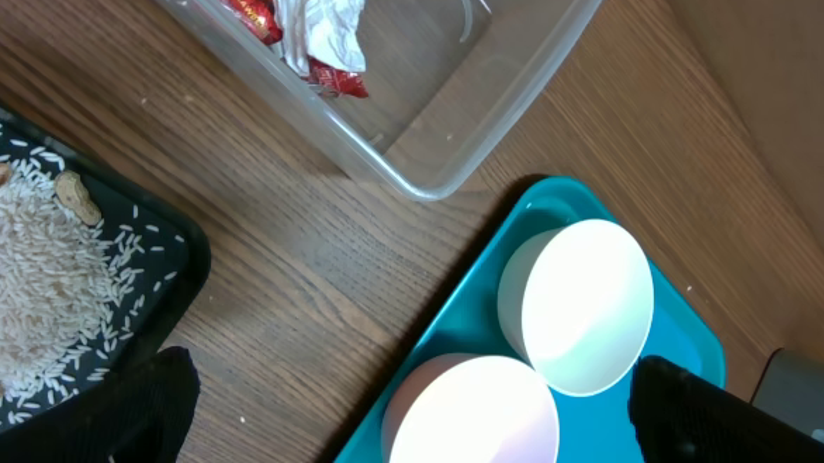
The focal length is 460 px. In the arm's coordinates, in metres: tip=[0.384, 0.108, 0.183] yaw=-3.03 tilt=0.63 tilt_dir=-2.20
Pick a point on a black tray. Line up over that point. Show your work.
Black tray: at (183, 258)
Going straight down, the gripper lands at: (270, 264)
Offset right in the image ≈ -0.046 m
Offset up in the image ≈ 0.006 m
Image right, in the arm's axes = (cos(yaw), sin(yaw)) = (cos(-3.03), sin(-3.03)) = (-0.994, -0.111)
Image up, in the arm's axes = (-sin(yaw), cos(yaw)) = (0.111, -0.994)
Move = offset right × image right + offset up × image up = -0.046 × (-0.994, -0.111) + 0.006 × (0.111, -0.994) = (0.046, -0.001) m
Target = tip + move = (0.384, 0.108) + (0.046, -0.001) = (0.430, 0.107) m
Length of the move = √(0.046² + (-0.001)²) = 0.046 m
Lined up before moving (within 0.02 m)? 0.046 ≥ 0.02, so no
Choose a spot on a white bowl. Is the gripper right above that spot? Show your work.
White bowl: at (471, 414)
Going straight down, the gripper lands at: (270, 264)
Offset right in the image ≈ 0.126 m
Offset up in the image ≈ -0.102 m
Image right, in the arm's axes = (cos(yaw), sin(yaw)) = (cos(-3.03), sin(-3.03)) = (-0.994, -0.111)
Image up, in the arm's axes = (-sin(yaw), cos(yaw)) = (0.111, -0.994)
Move = offset right × image right + offset up × image up = 0.126 × (-0.994, -0.111) + (-0.102) × (0.111, -0.994) = (-0.137, 0.087) m
Target = tip + move = (0.384, 0.108) + (-0.137, 0.087) = (0.247, 0.195) m
Length of the move = √((-0.137)² + 0.087²) = 0.162 m
Lined up (within 0.02 m)? 0.162 ≥ 0.02, so no
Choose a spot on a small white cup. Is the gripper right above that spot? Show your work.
Small white cup: at (577, 286)
Going straight down, the gripper lands at: (270, 264)
Offset right in the image ≈ 0.220 m
Offset up in the image ≈ -0.023 m
Image right, in the arm's axes = (cos(yaw), sin(yaw)) = (cos(-3.03), sin(-3.03)) = (-0.994, -0.111)
Image up, in the arm's axes = (-sin(yaw), cos(yaw)) = (0.111, -0.994)
Move = offset right × image right + offset up × image up = 0.220 × (-0.994, -0.111) + (-0.023) × (0.111, -0.994) = (-0.221, -0.002) m
Target = tip + move = (0.384, 0.108) + (-0.221, -0.002) = (0.163, 0.106) m
Length of the move = √((-0.221)² + (-0.002)²) = 0.221 m
Lined up (within 0.02 m)? 0.221 ≥ 0.02, so no
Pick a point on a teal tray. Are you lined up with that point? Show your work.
Teal tray: at (558, 201)
Going straight down, the gripper lands at: (270, 264)
Offset right in the image ≈ 0.210 m
Offset up in the image ≈ 0.041 m
Image right, in the arm's axes = (cos(yaw), sin(yaw)) = (cos(-3.03), sin(-3.03)) = (-0.994, -0.111)
Image up, in the arm's axes = (-sin(yaw), cos(yaw)) = (0.111, -0.994)
Move = offset right × image right + offset up × image up = 0.210 × (-0.994, -0.111) + 0.041 × (0.111, -0.994) = (-0.204, -0.064) m
Target = tip + move = (0.384, 0.108) + (-0.204, -0.064) = (0.180, 0.044) m
Length of the move = √((-0.204)² + (-0.064)²) = 0.214 m
Lined up (within 0.02 m)? 0.214 ≥ 0.02, so no
